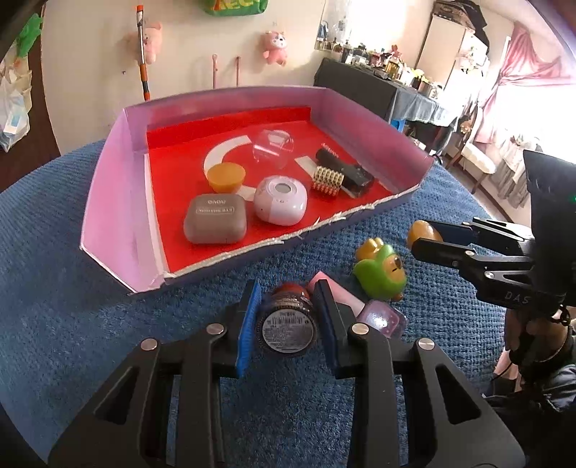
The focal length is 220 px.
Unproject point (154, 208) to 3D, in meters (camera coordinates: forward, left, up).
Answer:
(0.183, 0.124, 0.021)

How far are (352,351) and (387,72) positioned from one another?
1594 mm

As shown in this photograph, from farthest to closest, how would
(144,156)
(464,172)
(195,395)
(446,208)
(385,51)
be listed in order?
(464,172) → (385,51) → (446,208) → (144,156) → (195,395)

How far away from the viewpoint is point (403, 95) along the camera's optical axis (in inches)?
38.11

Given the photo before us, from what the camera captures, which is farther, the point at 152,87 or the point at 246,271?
the point at 152,87

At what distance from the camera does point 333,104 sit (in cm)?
31.5

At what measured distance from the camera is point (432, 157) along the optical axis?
208 millimetres

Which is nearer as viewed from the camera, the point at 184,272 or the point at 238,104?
the point at 184,272

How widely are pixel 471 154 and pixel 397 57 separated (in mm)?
1413

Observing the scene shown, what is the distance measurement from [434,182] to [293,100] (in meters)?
0.271

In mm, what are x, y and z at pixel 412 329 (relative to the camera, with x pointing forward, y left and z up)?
(148, -102, -80)

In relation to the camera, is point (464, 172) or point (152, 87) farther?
point (464, 172)

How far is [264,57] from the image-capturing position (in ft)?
3.378

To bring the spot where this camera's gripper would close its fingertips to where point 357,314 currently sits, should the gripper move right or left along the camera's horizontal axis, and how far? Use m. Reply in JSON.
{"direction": "right", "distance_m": 0.048}

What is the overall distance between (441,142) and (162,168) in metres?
2.358

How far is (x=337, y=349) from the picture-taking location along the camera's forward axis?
2.80 inches

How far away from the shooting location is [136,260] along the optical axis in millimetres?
146

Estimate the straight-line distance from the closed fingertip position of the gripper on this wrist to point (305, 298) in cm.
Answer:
2.4

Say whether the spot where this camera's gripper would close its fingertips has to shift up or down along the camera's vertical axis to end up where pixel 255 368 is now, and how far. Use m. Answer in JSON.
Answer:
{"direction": "down", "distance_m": 0.050}

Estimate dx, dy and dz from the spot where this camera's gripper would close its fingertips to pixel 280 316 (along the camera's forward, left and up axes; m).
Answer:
(-0.031, 0.002, -0.005)

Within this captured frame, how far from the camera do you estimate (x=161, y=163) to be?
0.226 meters

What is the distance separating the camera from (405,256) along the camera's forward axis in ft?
0.645

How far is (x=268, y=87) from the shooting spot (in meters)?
0.272

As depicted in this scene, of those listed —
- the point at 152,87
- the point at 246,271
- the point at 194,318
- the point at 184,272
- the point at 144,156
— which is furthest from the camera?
the point at 152,87

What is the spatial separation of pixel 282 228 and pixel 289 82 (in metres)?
1.515

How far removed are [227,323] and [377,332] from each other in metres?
0.060

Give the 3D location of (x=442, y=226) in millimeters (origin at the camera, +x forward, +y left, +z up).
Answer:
(168, -143, 4)
